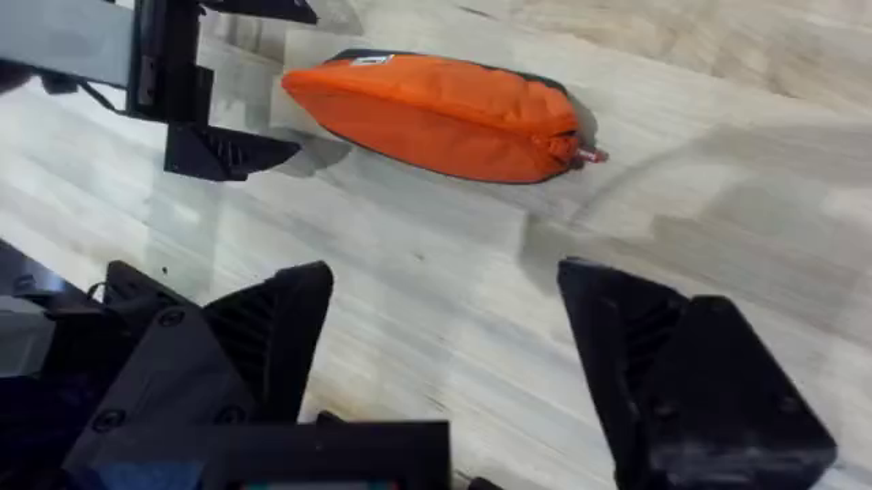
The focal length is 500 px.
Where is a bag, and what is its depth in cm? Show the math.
Position in the image: (436, 116)
Endpoints: (282, 83), (579, 142)
Size in pixels = √((579 - 282)² + (142 - 83)²) = 303 px
Real size ≈ 22.0 cm
Distance = focal length · real size / size in pixels = 500 · 22.0 / 303 = 36.3 cm
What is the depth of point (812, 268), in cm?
33.6
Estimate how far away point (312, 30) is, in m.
0.461
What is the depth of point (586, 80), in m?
0.376
